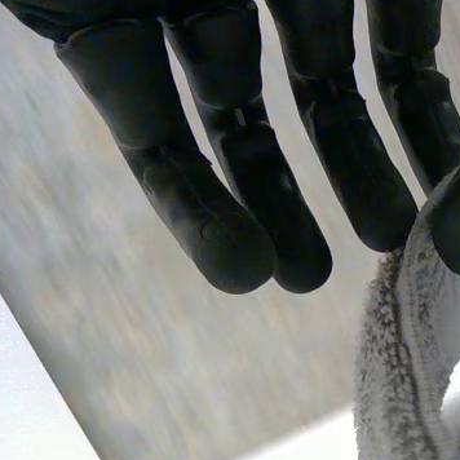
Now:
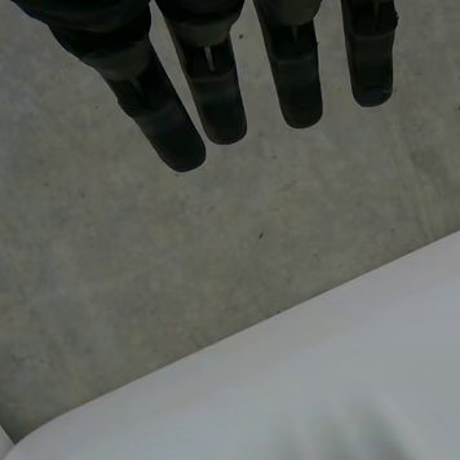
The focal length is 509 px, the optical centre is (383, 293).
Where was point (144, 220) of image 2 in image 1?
[259, 302]
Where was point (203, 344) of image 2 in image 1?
[312, 421]
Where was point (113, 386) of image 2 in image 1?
out of view
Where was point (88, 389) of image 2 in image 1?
out of view
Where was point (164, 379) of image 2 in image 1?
out of view
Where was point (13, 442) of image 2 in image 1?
out of view
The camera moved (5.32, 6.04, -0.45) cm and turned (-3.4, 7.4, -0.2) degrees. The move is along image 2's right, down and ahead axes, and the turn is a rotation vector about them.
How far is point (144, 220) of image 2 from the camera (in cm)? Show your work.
Match in image 1: (259, 302)
Lens distortion: small
Corrected for the turn = (259, 302) rotated by (3.4, -7.4, 0.2) degrees = (187, 271)
Parallax in y = 271 − 220 = 51 px
Pixels from centre = 271 − 293 = -22 px
Depth = (focal length × move down − pixels from centre × move ahead) / parallax = (509 × 6.04 − (-22) × (-0.45)) / 51 = (3074.36 − 9.9) / 51 = 3064.46 / 51 = 60.1 cm
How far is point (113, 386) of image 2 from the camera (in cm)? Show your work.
Match in image 1: out of view, so can't triangulate
Depth by eye ≈ 61.5 cm
